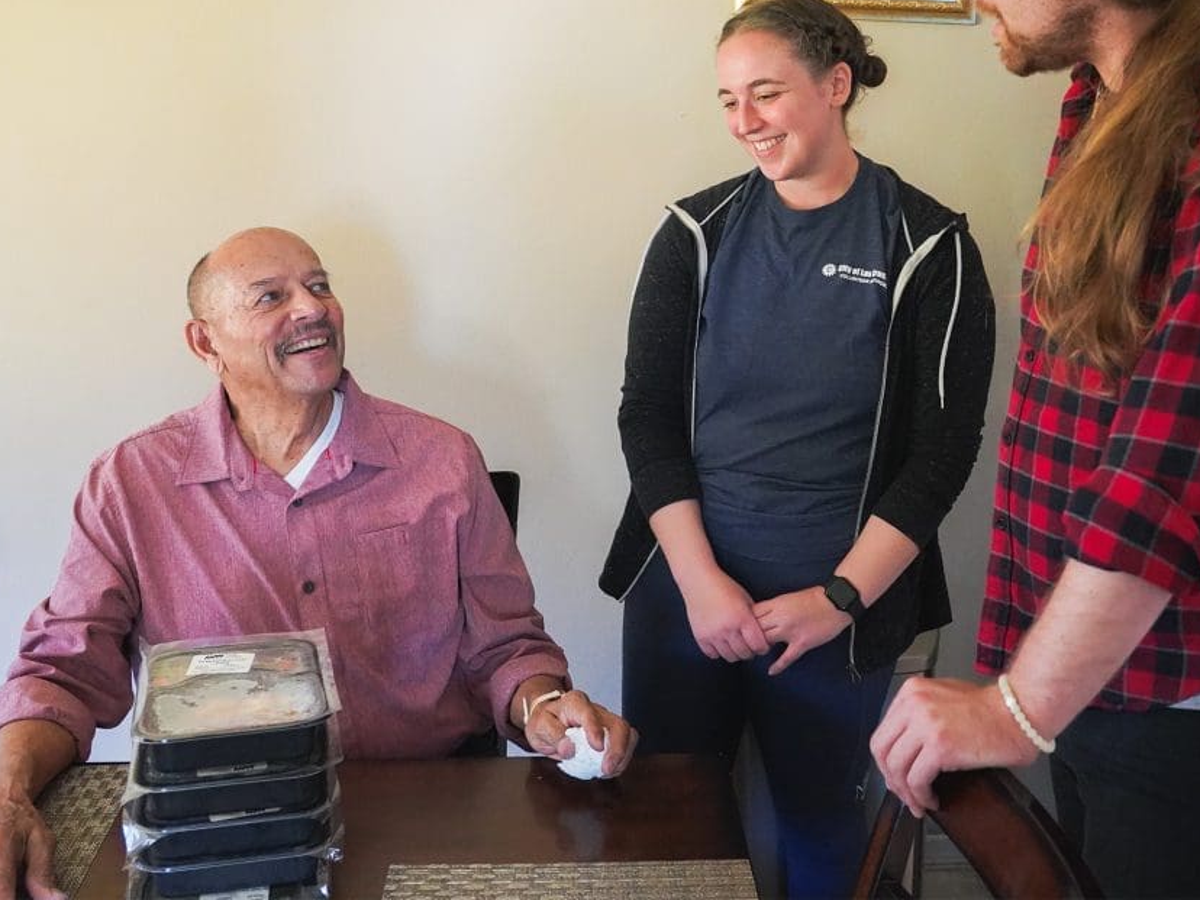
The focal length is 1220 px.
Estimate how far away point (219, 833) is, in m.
0.972
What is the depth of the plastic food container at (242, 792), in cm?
96.9
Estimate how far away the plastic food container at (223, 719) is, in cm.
99.3
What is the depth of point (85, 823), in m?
1.124
